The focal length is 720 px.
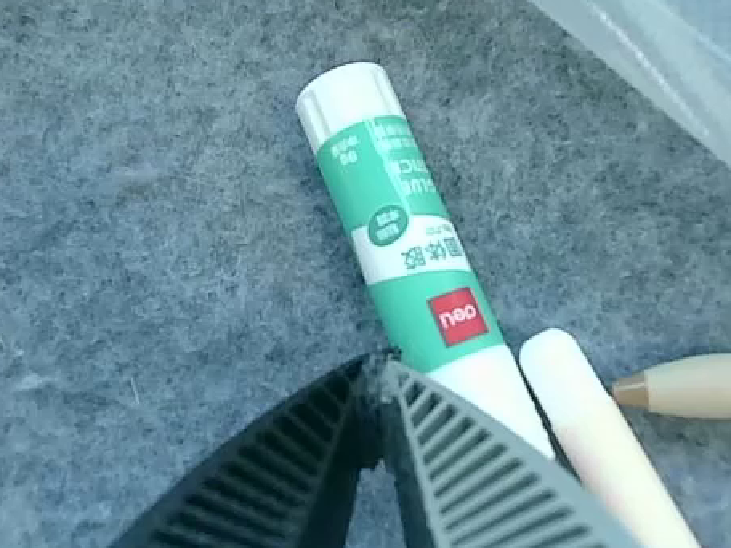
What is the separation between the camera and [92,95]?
0.170 m

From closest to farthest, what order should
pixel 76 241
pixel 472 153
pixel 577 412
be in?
pixel 577 412
pixel 472 153
pixel 76 241

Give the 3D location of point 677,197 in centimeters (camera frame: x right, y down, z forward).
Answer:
(5.7, -1.4, 13.0)

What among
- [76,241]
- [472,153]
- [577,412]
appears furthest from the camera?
[76,241]

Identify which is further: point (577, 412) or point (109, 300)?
point (109, 300)

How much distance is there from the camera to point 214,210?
0.157m

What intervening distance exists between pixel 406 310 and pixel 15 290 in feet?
0.319

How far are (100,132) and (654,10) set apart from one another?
121 mm

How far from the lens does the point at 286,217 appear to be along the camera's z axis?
15.2 centimetres

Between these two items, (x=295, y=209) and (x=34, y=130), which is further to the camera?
(x=34, y=130)

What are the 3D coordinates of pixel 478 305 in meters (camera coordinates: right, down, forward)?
(0.020, 0.005, 0.124)

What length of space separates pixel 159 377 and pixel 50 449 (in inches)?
1.16

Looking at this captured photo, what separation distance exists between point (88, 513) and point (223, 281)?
5.6 centimetres

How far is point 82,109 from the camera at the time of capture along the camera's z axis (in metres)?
0.170

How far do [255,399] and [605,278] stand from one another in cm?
7.3

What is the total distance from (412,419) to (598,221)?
54 millimetres

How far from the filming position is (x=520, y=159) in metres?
0.139

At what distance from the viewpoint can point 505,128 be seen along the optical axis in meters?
0.141

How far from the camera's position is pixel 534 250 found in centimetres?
13.6

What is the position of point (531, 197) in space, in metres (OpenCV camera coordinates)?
(0.032, -0.015, 0.137)

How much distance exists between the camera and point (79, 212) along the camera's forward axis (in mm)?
167

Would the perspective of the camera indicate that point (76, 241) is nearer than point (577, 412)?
No

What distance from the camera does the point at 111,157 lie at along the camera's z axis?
0.546 ft
